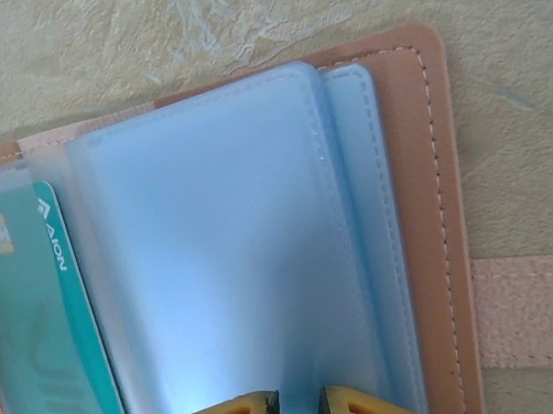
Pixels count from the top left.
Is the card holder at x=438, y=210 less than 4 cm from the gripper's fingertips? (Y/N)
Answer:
N
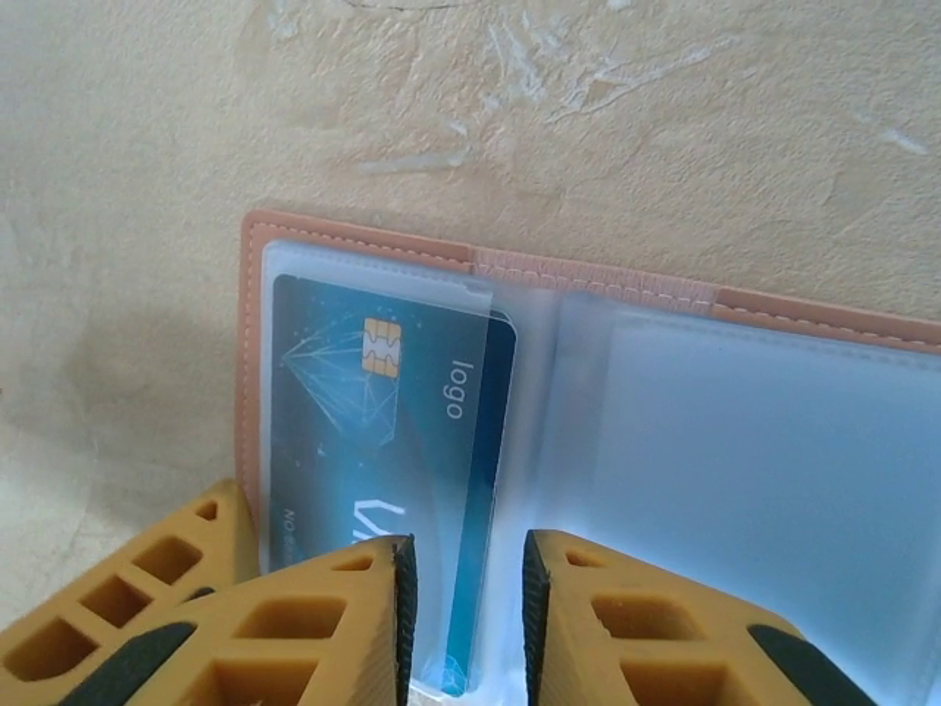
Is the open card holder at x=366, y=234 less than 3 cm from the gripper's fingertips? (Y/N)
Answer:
N
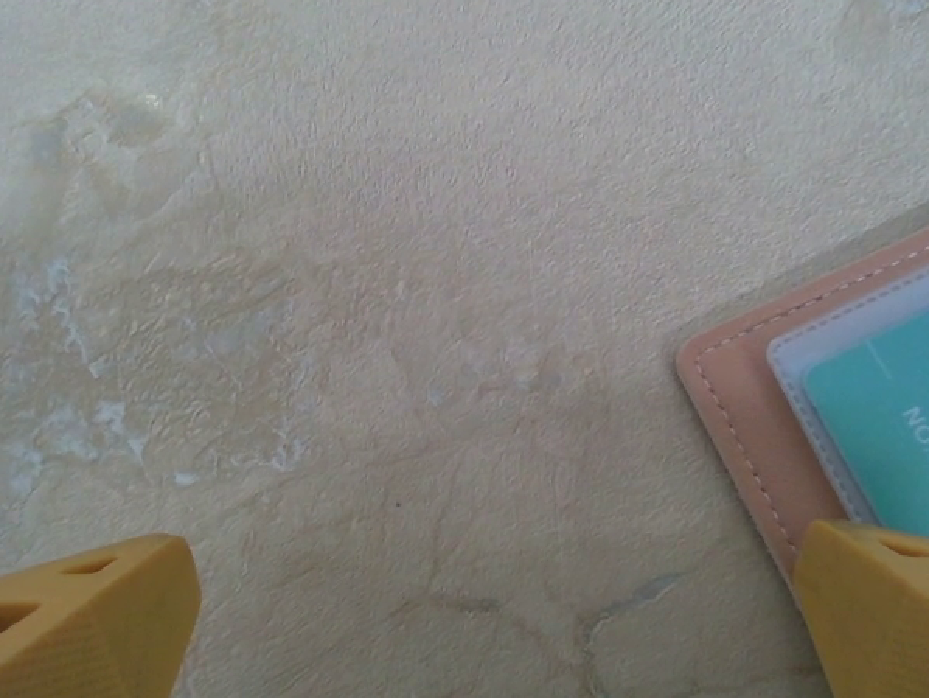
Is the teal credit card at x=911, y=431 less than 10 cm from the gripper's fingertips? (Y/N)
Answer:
Y
